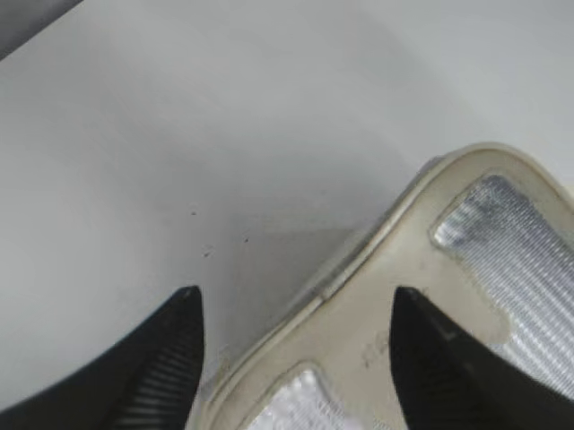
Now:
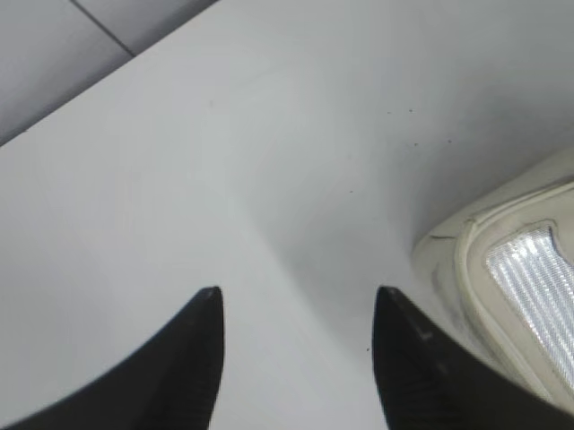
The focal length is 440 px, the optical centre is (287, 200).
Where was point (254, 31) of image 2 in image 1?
[0, 142]
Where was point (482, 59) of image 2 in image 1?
[277, 135]
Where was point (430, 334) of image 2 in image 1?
on the gripper
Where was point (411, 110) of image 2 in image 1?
[212, 203]
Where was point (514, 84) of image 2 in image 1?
[315, 156]
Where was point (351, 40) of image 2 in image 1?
[127, 135]
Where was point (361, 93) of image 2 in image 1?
[150, 194]
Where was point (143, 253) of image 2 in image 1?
out of view
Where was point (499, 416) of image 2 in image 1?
on the gripper
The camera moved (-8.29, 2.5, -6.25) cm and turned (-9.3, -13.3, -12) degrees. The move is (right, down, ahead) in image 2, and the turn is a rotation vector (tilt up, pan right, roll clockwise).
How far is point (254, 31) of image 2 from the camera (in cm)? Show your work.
Same point in image 1: (0, 142)
Lens distortion: small
With the camera's turn undone = (0, 142) rotated by (9.3, 13.3, 12) degrees = (143, 33)
Parallax in x = 143 - 254 = -111 px
Pixels from centre = 143 - 287 = -144 px
Depth = (focal length * move right - pixels from centre * move ahead) / parallax = (440 * (-8.29) - (-144) * (-6.25)) / (-111) = (-3647.6 - 900) / (-111) = -4547.6 / (-111) = 41.0 cm
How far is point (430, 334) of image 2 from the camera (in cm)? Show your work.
Same point in image 1: it moves with the camera, so can't triangulate
Estimated depth ≈ 9.1 cm
